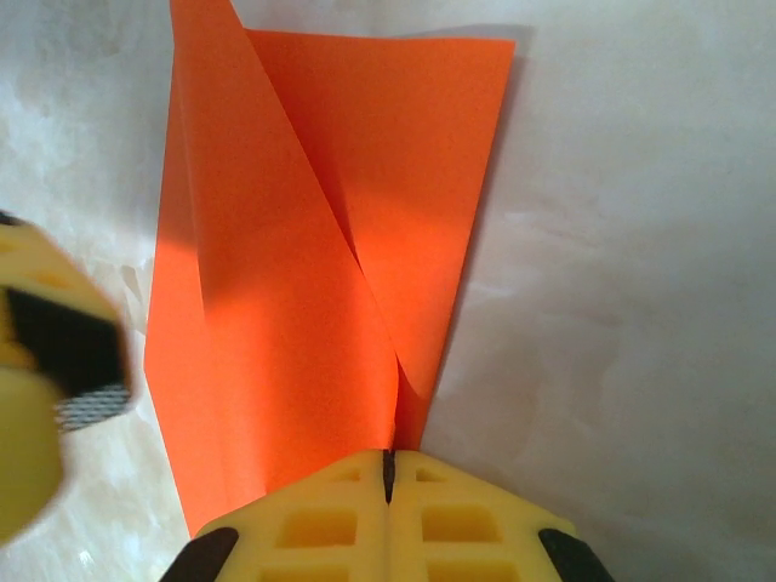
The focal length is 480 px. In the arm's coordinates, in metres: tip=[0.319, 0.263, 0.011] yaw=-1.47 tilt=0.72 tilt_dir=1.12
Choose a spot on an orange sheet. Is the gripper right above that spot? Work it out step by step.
Orange sheet: pixel (327, 157)
Where the gripper would land: (398, 472)
Error right in the image ≈ -0.014 m
Error up in the image ≈ 0.063 m
Image right, in the arm's axes = (cos(yaw), sin(yaw)) = (cos(-1.47), sin(-1.47)) = (0.101, -0.995)
Image up, in the arm's axes = (-sin(yaw), cos(yaw)) = (0.995, 0.101)
Move = error right · image right + error up · image up = -0.014 · (0.101, -0.995) + 0.063 · (0.995, 0.101) = (0.061, 0.020) m
Target = tip + move = (0.319, 0.263) + (0.061, 0.020) = (0.380, 0.283) m
Distance to move = √(0.061² + 0.020²) = 0.064 m
Lined up (within 0.02 m)? 0.064 ≥ 0.02, so no
